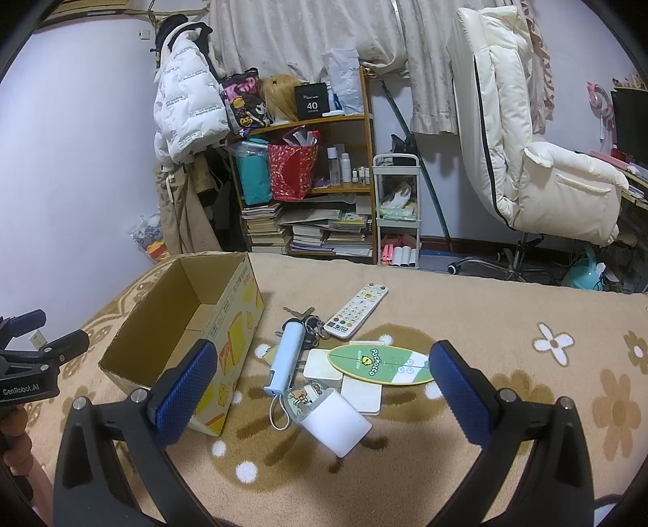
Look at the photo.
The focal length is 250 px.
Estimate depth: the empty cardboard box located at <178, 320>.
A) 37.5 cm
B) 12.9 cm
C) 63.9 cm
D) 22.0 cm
A) 37.5 cm
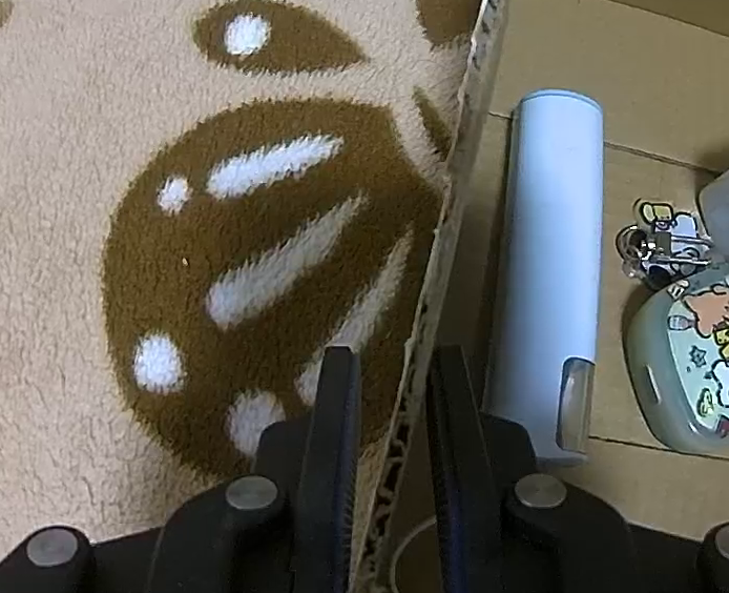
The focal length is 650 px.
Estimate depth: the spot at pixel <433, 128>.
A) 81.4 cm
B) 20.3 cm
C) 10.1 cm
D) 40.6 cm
B) 20.3 cm
